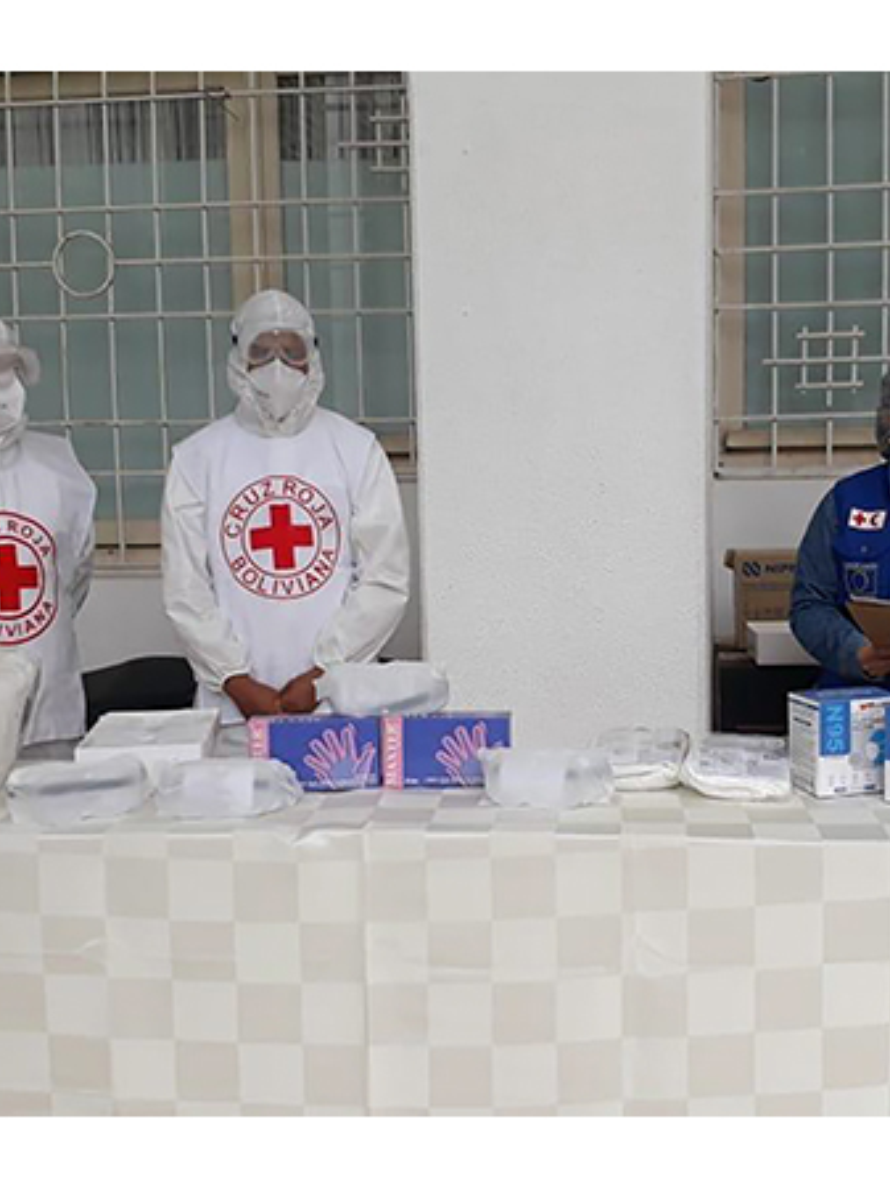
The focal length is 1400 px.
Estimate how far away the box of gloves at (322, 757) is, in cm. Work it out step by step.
Endpoints: (249, 754), (381, 750)
True span ≈ 15.0 cm
Span in pixels = √((381 - 249)² + (754 - 750)²) = 132 px
Depth = focal length · true span / span in pixels = 1400 · 15.0 / 132 = 159.1 cm
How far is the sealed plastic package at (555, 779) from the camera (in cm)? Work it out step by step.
Endpoints: (483, 779), (614, 779)
True span ≈ 14.3 cm
Span in pixels = 614 - 483 = 131 px
Depth = focal length · true span / span in pixels = 1400 · 14.3 / 131 = 152.8 cm
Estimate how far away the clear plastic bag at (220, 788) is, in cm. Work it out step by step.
Endpoints: (156, 791), (303, 790)
True span ≈ 15.7 cm
Span in pixels = √((303 - 156)² + (791 - 790)²) = 147 px
Depth = focal length · true span / span in pixels = 1400 · 15.7 / 147 = 149.5 cm
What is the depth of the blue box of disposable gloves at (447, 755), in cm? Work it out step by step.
Endpoints: (381, 745), (511, 745)
True span ≈ 14.8 cm
Span in pixels = 511 - 381 = 130 px
Depth = focal length · true span / span in pixels = 1400 · 14.8 / 130 = 159.4 cm
